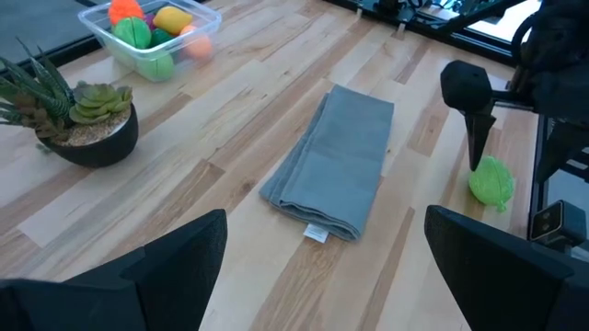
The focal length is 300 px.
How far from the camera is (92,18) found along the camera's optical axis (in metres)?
0.466

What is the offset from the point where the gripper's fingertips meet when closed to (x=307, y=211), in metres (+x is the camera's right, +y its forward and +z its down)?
(0.002, 0.224, 0.028)

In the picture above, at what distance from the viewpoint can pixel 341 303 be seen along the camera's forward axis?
29.9cm

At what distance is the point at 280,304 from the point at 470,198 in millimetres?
287

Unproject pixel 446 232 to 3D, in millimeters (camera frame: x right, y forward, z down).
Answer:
(46, 92, 20)

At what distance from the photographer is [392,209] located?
1.231 ft

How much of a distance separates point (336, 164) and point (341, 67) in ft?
0.830

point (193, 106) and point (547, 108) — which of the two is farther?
point (193, 106)

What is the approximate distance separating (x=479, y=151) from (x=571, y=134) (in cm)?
8.6

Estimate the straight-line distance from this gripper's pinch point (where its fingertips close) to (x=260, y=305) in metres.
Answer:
0.220

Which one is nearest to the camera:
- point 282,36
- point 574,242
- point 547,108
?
point 547,108

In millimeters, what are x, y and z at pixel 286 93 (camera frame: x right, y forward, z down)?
(-18, 500, -126)

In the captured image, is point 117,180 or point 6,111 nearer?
point 6,111

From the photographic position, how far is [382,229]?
35.6 centimetres

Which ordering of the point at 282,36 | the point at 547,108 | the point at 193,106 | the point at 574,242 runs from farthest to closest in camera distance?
1. the point at 282,36
2. the point at 193,106
3. the point at 574,242
4. the point at 547,108

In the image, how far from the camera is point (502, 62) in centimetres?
63.3

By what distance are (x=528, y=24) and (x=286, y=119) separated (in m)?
0.307

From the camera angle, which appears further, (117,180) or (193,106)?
(193,106)

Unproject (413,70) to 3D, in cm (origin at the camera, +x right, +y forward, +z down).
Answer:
(22.8, 58.2, -19.3)

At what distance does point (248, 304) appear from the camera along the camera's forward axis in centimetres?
29.1

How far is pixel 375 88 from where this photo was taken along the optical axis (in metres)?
0.531

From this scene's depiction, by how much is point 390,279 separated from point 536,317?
0.277m

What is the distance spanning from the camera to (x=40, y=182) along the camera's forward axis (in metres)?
0.351

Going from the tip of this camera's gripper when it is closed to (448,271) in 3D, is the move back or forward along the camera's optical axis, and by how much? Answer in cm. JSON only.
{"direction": "back", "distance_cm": 1.8}

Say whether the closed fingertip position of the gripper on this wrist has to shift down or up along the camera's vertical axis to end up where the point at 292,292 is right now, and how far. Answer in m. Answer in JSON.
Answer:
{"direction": "down", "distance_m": 0.107}

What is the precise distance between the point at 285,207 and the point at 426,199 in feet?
0.618

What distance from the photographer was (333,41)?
62.0 centimetres
